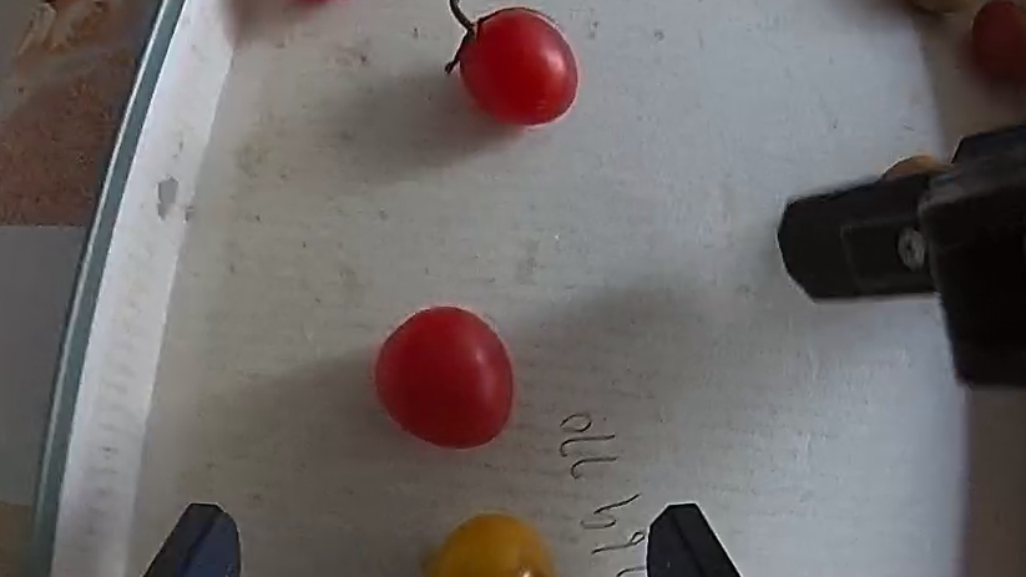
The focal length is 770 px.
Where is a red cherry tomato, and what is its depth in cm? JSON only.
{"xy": [445, 368], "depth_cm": 12.3}
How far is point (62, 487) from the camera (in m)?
0.112
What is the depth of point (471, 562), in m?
0.116
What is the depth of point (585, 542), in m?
0.133
